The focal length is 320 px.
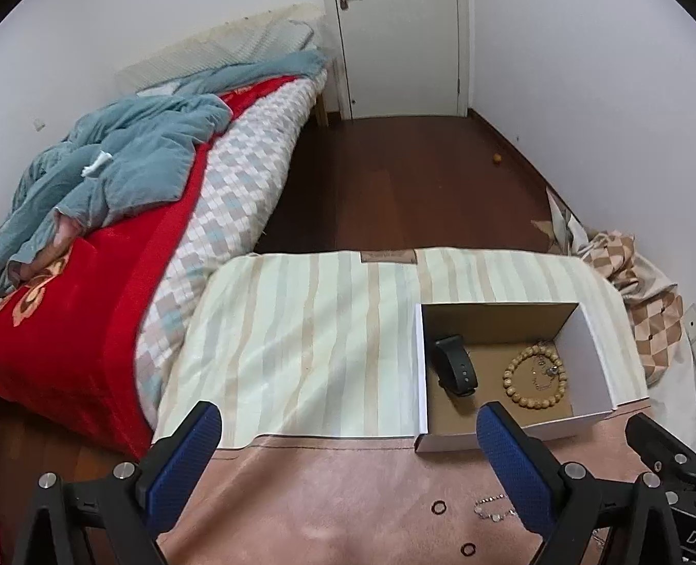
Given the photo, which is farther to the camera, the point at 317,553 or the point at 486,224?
the point at 486,224

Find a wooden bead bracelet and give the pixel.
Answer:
(535, 375)

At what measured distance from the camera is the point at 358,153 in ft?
5.437

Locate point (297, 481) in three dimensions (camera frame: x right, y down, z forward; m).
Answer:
(-0.046, 0.179, 0.242)

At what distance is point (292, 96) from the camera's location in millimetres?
1079

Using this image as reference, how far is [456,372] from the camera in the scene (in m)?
0.247

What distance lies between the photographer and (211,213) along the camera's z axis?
1.714 feet

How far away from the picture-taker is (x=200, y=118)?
67.3 cm

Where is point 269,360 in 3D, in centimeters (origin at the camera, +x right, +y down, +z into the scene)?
(-8.5, 8.4, 32.9)

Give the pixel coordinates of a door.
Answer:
[396, 35]

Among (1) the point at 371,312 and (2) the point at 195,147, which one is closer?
(1) the point at 371,312

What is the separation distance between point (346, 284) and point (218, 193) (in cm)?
35.3

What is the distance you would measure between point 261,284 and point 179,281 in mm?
122

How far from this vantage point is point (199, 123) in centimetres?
66.1

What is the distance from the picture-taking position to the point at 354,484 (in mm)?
238

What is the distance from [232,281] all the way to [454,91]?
7.345 ft

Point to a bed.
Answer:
[103,292]

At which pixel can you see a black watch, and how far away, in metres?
[456, 367], 0.250 metres

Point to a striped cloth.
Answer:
(304, 333)

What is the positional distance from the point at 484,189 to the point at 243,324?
1.313 meters

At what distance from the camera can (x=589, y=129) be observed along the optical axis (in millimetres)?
819

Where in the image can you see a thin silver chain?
(492, 508)

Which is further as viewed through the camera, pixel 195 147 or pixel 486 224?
pixel 486 224
